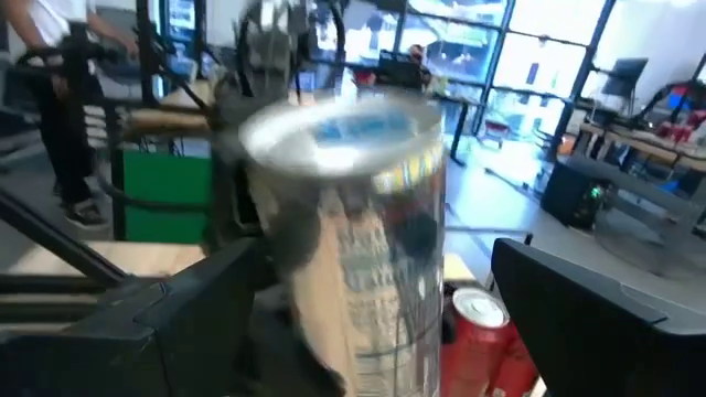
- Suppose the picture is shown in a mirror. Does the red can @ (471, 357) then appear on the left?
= yes
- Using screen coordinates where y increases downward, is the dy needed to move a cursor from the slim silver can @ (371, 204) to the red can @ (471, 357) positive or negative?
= positive
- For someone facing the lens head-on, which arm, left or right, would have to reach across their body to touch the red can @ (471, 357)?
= right
